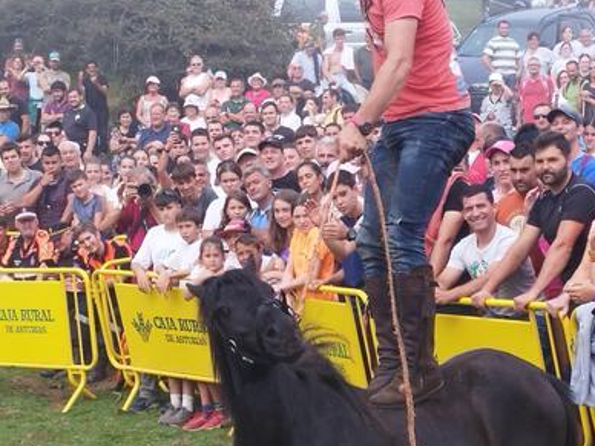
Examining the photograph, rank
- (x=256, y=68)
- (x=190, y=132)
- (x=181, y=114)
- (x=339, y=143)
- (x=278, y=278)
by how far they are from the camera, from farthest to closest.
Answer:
(x=256, y=68)
(x=181, y=114)
(x=190, y=132)
(x=278, y=278)
(x=339, y=143)

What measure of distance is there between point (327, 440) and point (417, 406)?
54 centimetres

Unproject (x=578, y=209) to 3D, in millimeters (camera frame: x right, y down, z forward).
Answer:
(1590, -78, 9012)

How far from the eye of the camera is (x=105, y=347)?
1319 cm

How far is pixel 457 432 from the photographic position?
21.5ft

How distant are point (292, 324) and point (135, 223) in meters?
7.49

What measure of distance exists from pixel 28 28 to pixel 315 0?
5.35 m

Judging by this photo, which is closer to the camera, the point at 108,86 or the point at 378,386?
the point at 378,386

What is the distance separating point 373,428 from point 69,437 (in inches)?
238

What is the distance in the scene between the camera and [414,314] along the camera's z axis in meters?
6.52

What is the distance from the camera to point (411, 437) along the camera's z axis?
242 inches

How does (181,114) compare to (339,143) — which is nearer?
(339,143)

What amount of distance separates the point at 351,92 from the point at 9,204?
8.18 m

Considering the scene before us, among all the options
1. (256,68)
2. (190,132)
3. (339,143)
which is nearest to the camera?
(339,143)

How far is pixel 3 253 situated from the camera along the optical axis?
14.4 metres

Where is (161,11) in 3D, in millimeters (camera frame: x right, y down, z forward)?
(-2345, -3661, 27831)

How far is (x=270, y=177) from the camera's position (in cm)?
1334

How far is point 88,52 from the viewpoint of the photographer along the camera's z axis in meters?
28.4

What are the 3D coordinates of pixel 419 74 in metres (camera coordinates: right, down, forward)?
(0.49, -0.59, 6.37)

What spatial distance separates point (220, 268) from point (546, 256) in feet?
9.70

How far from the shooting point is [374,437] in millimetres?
6310

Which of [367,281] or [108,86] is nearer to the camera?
[367,281]

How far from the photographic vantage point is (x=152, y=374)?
12.7 meters
